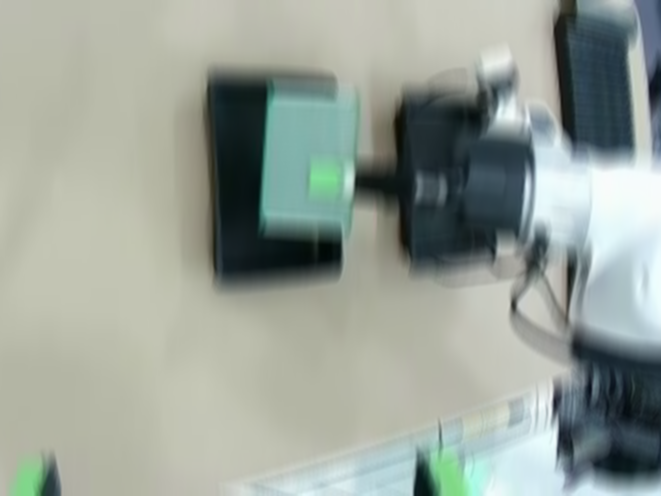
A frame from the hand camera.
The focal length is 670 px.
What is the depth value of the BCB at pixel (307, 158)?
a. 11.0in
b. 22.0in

b

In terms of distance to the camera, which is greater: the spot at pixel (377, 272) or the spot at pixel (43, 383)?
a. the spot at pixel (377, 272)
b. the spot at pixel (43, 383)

a

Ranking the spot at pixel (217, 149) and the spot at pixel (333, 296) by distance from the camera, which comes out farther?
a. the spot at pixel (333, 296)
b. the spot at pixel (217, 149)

a

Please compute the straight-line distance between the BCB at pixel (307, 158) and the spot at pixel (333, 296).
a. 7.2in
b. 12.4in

a

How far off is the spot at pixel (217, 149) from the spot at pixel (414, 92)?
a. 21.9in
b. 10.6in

b

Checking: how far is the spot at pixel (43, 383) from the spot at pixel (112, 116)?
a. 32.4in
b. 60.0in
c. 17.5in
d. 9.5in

d

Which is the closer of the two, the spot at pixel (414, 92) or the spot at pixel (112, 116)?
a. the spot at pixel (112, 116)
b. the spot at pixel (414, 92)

a

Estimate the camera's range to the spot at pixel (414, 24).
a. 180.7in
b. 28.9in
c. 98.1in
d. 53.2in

b

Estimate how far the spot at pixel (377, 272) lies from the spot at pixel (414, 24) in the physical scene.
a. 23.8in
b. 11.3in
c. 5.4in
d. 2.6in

b

